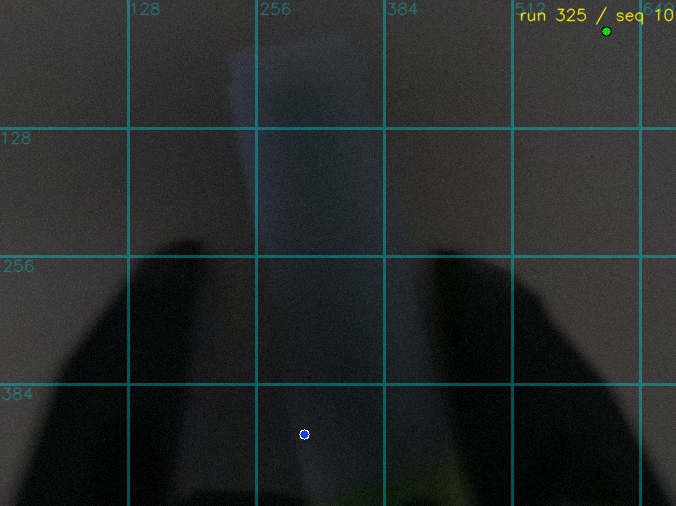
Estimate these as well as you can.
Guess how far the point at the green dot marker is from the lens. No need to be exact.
123 millimetres.

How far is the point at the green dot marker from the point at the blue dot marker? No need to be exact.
90 millimetres.

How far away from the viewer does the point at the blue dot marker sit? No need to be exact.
105 millimetres.

